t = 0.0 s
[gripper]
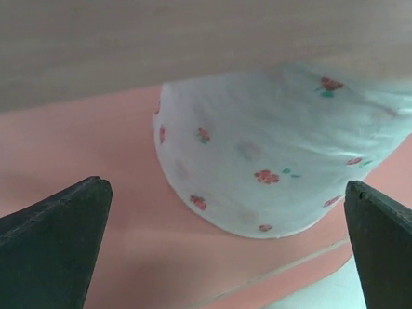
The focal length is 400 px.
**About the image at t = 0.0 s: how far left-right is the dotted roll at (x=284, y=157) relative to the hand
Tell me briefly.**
20 mm to the right, roughly.

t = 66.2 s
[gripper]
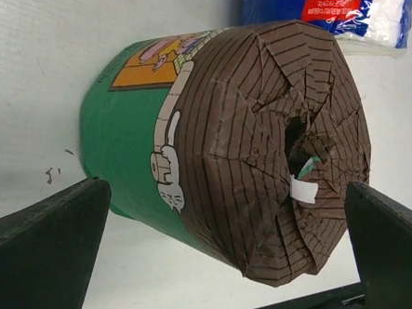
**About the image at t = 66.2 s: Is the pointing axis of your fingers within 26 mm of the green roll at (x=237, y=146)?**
yes

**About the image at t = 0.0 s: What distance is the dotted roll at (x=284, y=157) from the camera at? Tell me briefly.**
136 mm, roughly.

